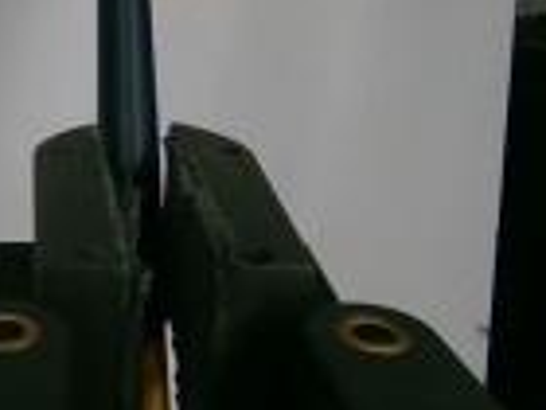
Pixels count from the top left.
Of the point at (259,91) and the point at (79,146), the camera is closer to the point at (79,146).
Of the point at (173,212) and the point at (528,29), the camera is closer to the point at (173,212).
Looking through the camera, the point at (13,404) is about 6.1 cm away.
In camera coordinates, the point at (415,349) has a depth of 7.4 cm.
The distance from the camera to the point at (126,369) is 7.8 cm.
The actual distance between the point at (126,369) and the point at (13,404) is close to 1.8 cm.
